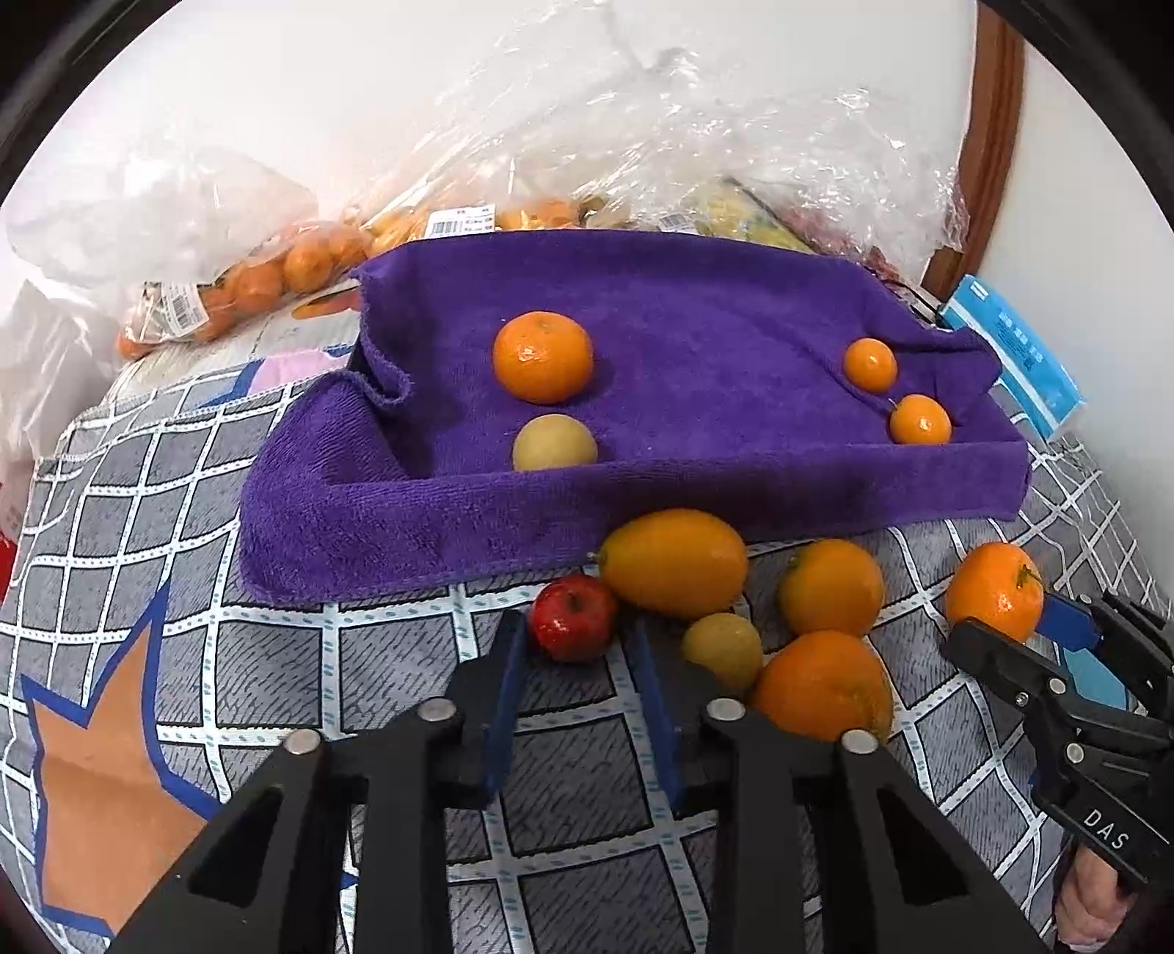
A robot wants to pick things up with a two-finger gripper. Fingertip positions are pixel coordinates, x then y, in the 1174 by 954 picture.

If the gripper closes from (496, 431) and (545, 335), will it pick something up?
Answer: Yes

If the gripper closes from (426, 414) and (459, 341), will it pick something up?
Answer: No

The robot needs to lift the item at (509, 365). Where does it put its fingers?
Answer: [[443, 397], [638, 371]]

